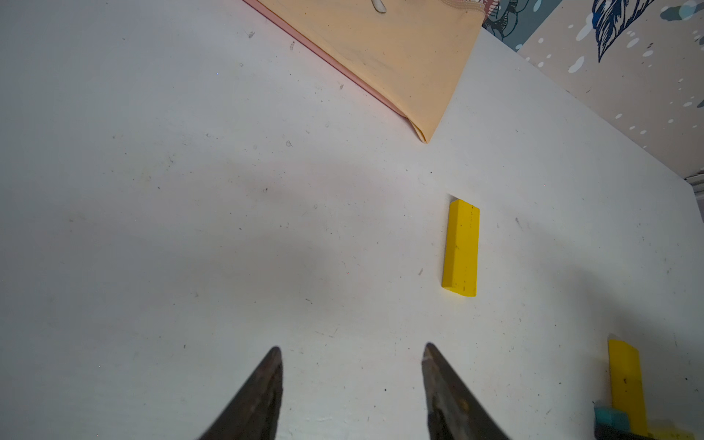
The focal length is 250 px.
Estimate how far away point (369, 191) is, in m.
0.244
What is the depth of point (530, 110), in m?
0.399
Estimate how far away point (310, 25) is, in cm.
26.7
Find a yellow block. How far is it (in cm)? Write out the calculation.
Position in the image: (463, 222)
Endpoints: (458, 293), (463, 201)
Size in pixels = √((463 - 458)² + (293 - 201)²) = 92 px
Real size ≈ 9.2 cm
Depth = focal length · real size / size in pixels = 250 · 9.2 / 92 = 25.0 cm
